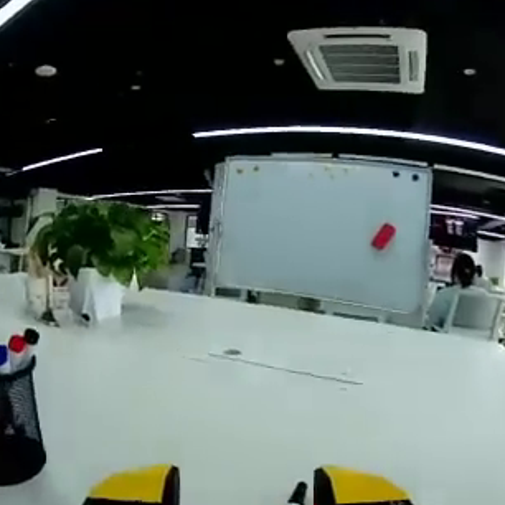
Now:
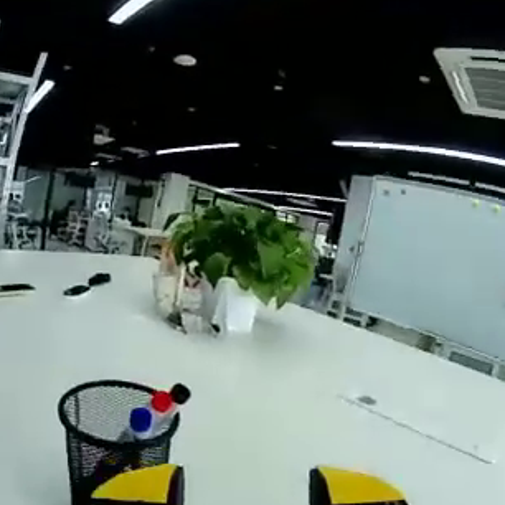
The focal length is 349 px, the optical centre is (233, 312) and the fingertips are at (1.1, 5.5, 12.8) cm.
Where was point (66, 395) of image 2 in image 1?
out of view
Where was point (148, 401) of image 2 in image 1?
[6, 346]
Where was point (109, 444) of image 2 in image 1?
out of view
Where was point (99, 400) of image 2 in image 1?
out of view
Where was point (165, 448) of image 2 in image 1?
[29, 387]
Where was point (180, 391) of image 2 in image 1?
[31, 335]
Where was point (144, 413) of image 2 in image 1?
[2, 349]
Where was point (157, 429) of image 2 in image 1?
[15, 366]
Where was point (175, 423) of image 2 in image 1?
[32, 363]
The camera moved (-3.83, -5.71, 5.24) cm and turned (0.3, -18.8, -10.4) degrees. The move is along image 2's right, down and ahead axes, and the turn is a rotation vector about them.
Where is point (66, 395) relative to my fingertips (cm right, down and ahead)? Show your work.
Same point in image 1: out of view, so can't triangulate
Depth: about 23.4 cm
Right of the camera: about -12.4 cm
Down from the camera: about 6.2 cm
Offset = (right, down, depth) - fingertips = (-12.4, 6.2, 23.4) - (1.1, 5.5, 12.8) = (-13.5, 0.7, 10.6) cm
Between the fingers? no
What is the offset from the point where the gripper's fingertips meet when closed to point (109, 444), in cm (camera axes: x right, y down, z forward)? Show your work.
Same point in image 1: out of view, so can't triangulate
Depth: about 19.1 cm
Right of the camera: about -7.5 cm
Down from the camera: about 8.1 cm
Offset = (right, down, depth) - fingertips = (-7.5, 8.1, 19.1) - (1.1, 5.5, 12.8) = (-8.6, 2.6, 6.3) cm
Between the fingers? no
